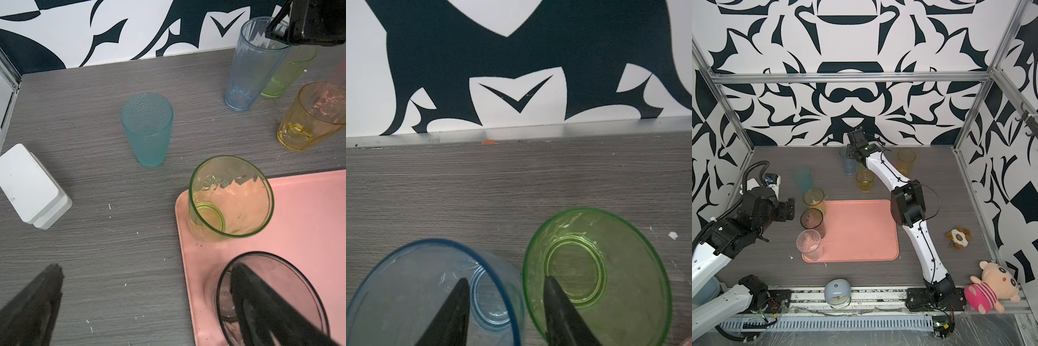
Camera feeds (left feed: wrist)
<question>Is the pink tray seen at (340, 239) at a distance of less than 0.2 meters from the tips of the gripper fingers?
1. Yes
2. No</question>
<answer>2.</answer>
